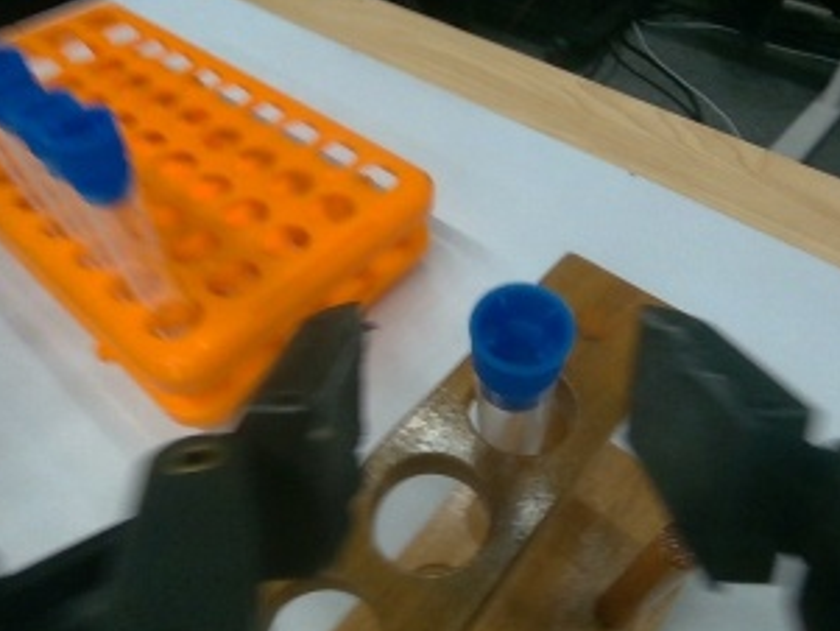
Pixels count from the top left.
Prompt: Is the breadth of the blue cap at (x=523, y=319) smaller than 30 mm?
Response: Yes

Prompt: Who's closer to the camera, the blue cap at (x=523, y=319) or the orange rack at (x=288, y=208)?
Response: Between the blue cap at (x=523, y=319) and the orange rack at (x=288, y=208), the one closer to the camera is the blue cap.

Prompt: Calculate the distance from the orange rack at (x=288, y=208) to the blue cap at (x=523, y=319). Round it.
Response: The orange rack at (x=288, y=208) and the blue cap at (x=523, y=319) are 15 cm apart.

